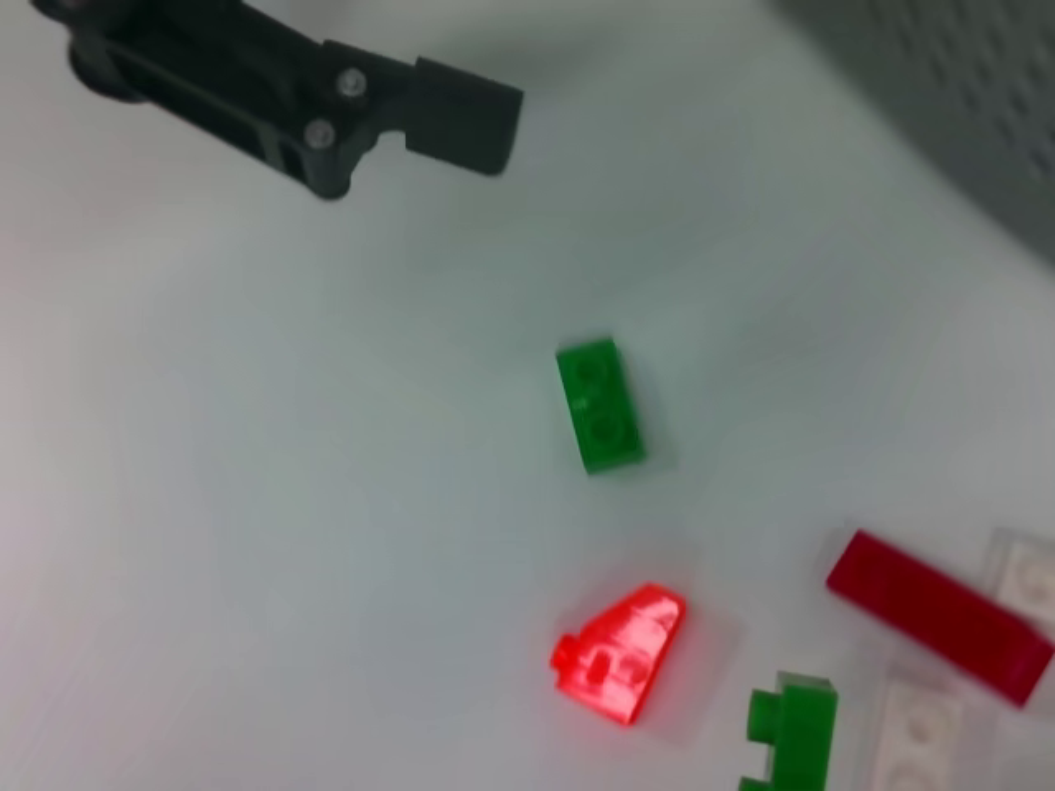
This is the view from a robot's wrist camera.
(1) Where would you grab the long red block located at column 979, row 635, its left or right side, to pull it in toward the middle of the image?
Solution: Left.
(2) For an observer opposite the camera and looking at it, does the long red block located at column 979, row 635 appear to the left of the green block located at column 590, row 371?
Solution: Yes.
